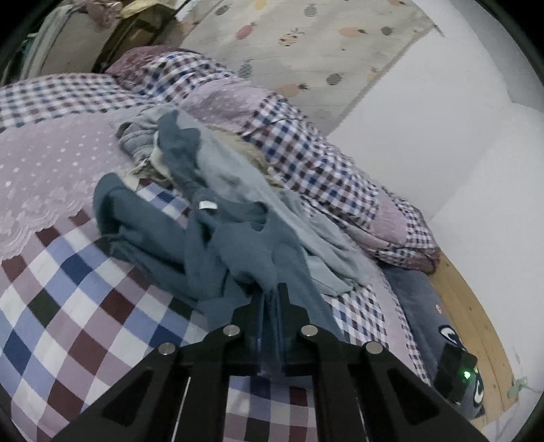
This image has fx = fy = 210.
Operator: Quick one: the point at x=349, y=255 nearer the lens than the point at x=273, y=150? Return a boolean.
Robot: True
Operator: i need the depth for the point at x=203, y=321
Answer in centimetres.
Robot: 19.0 centimeters.
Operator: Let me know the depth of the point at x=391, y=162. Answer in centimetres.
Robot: 112.9 centimeters.
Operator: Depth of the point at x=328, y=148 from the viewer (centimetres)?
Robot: 78.1 centimeters.
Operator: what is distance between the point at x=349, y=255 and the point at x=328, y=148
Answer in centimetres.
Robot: 50.9 centimeters.
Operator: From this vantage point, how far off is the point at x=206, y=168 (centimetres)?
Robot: 33.6 centimeters.
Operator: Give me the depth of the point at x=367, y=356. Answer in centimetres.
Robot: 6.1 centimeters.
